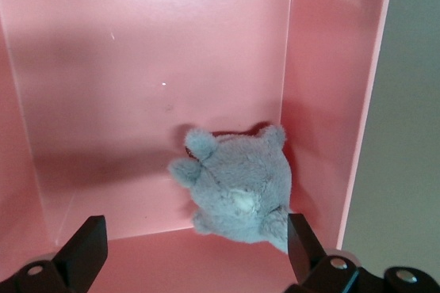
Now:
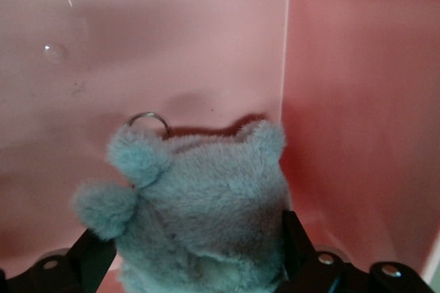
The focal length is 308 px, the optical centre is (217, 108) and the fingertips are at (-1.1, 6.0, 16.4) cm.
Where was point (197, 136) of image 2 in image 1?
[231, 135]
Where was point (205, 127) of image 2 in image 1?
[236, 130]
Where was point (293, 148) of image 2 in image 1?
[288, 142]
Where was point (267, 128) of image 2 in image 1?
[273, 129]
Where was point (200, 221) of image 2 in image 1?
[232, 175]
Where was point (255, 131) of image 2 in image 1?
[266, 131]
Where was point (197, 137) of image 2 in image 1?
[232, 135]
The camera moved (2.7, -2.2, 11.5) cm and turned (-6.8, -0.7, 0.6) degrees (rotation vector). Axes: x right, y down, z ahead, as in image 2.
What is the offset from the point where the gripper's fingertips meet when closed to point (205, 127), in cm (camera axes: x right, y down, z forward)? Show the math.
In image 1: (236, 130)
Lens distortion: small
Corrected for the turn = (236, 130) rotated by (6.8, 0.7, -0.6) degrees = (240, 93)
Shift in x = 240 - 205 = 35 px
Pixels from centre = 240 - 217 = 23 px
Depth = (focal length · move right - pixels from centre · move ahead) / shift = (308 · 2.7 - 23 · 11.5) / 35 = (831.6 - 264.5) / 35 = 567.1 / 35 = 16.2 cm
Right of the camera = (x - centre x) · depth / focal length = (205 - 217) · 16.2 / 308 = -0.6 cm
Down from the camera = (y - centre y) · depth / focal length = (127 - 108) · 16.2 / 308 = 1.0 cm
From the fingertips = (right, down, depth) - fingertips = (-0.6, 1.0, 16.2) - (-1.1, 6.0, 16.4) = (0.5, -5.0, -0.2) cm
If I closed now, would that point be between the fingertips? no
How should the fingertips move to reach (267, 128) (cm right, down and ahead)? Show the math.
In image 1: (273, 129)
Lens distortion: small
Corrected for the turn = (273, 129) rotated by (6.8, 0.7, -0.6) degrees = (277, 92)
Shift in y = 92 - 128 = -36 px
Pixels from centre = 92 - 108 = -16 px
Depth = (focal length · move down - pixels from centre · move ahead) / shift = (308 · (-2.2) - (-16) · 11.5) / (-36) = (-677.6 - (-184)) / (-36) = -493.6 / (-36) = 13.7 cm
Right of the camera = (x - centre x) · depth / focal length = (267 - 217) · 13.7 / 308 = 2.2 cm
Down from the camera = (y - centre y) · depth / focal length = (128 - 108) · 13.7 / 308 = 0.9 cm
From the fingertips = (right, down, depth) - fingertips = (2.2, 0.9, 13.7) - (-1.1, 6.0, 16.4) = (3.3, -5.1, -2.7) cm
If I closed now, would that point be between the fingertips? no
